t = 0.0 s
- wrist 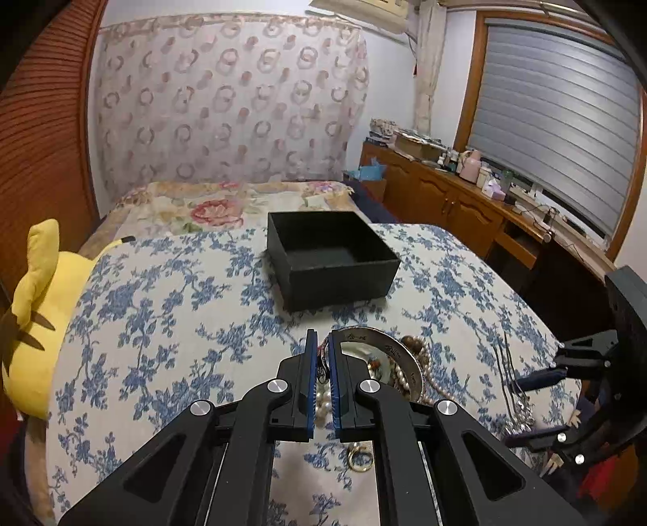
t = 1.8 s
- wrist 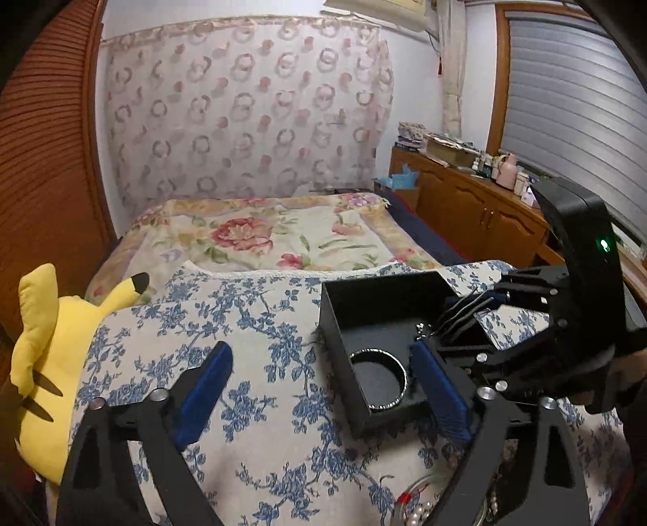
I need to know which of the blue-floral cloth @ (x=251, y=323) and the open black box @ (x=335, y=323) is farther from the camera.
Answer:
My answer is the blue-floral cloth.
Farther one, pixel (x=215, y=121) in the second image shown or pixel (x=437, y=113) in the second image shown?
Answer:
Pixel (x=437, y=113) in the second image shown, by depth.
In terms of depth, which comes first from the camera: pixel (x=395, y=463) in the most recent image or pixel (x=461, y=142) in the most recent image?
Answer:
Pixel (x=395, y=463) in the most recent image, it seems.
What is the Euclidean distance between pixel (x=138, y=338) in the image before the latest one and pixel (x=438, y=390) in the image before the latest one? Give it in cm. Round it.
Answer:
roughly 30 centimetres
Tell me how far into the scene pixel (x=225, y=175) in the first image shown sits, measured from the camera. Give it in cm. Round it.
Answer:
Its depth is about 186 centimetres.
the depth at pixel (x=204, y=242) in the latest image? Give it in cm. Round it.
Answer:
Approximately 89 centimetres.
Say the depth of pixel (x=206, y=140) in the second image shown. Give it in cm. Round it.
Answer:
Its depth is about 150 centimetres.
